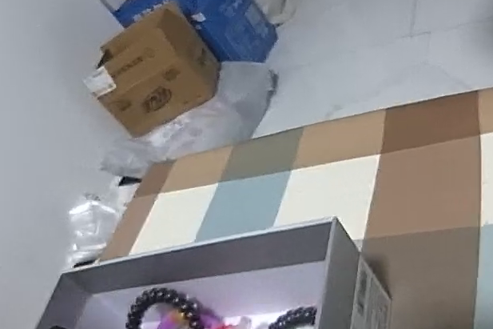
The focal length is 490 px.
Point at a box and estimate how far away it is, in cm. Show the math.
Position in the image: (153, 73)
Endpoints: (106, 109), (199, 39)
Size in pixels = sqrt((199 - 106)^2 + (109 - 39)^2) = 116 px
Real size ≈ 28.8 cm
Distance = focal length * real size / size in pixels = 490 * 28.8 / 116 = 121.7 cm
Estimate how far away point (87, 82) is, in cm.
114.0
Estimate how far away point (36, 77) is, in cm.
109.5
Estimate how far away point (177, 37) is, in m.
1.098
